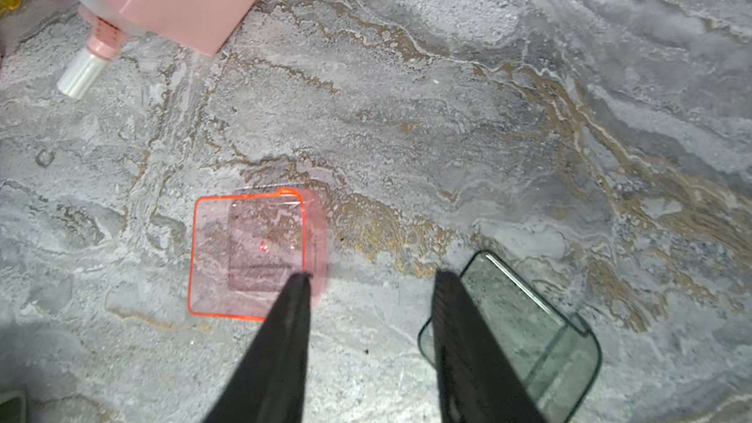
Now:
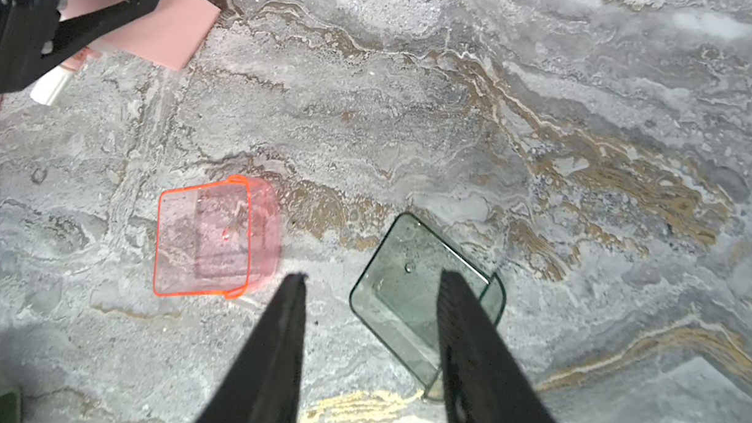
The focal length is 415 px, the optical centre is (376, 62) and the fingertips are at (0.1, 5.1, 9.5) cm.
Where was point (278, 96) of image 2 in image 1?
[326, 97]
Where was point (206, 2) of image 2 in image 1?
out of view
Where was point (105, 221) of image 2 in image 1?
[122, 216]
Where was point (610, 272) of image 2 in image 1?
[700, 327]
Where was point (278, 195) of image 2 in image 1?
[325, 207]
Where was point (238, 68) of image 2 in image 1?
[279, 60]
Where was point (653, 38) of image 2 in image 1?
out of view
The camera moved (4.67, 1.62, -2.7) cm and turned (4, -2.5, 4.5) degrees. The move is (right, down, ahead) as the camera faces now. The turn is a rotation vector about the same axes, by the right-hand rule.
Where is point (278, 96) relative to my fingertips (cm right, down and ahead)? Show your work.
Same point in image 1: (326, 97)
Lens distortion: small
Corrected for the turn = (326, 97) rotated by (-4, 2.5, -4.5) degrees = (348, 129)
Parallax in x = 348 - 278 = 70 px
Pixels from centre = 348 - 376 = -28 px
Depth = (focal length * move right - pixels from centre * move ahead) / parallax = (415 * 4.67 - (-28) * (-2.7)) / 70 = (1938.05 - 75.6) / 70 = 1862.45 / 70 = 26.6 cm
Right of the camera = (x - centre x) * depth / focal length = (278 - 376) * 26.6 / 415 = -6.3 cm
Down from the camera = (y - centre y) * depth / focal length = (96 - 62) * 26.6 / 415 = 2.2 cm
From the fingertips = (right, down, depth) - fingertips = (-6.3, 2.2, 26.6) - (0.1, 5.1, 9.5) = (-6.4, -2.9, 17.1) cm
Is that point where the fingertips would close? no
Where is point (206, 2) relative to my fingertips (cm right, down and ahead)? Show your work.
Same point in image 1: out of view, so can't triangulate
Depth by eye ≈ 27.6 cm
Right of the camera ≈ -11.3 cm
Down from the camera ≈ -3.7 cm
From the fingertips = (right, down, depth) - fingertips = (-11.3, -3.7, 27.6) - (0.1, 5.1, 9.5) = (-11.4, -8.8, 18.1) cm
Is that point where the fingertips would close? no
